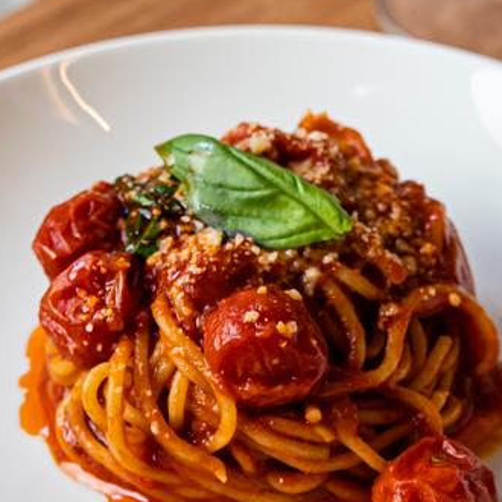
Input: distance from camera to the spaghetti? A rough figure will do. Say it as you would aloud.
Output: Twenty-four inches.
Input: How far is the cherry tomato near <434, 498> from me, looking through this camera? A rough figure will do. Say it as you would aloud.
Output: Twenty-three inches.
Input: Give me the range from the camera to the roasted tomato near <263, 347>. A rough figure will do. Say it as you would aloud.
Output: Twenty-four inches.
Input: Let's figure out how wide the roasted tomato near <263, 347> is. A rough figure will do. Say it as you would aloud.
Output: One inch.
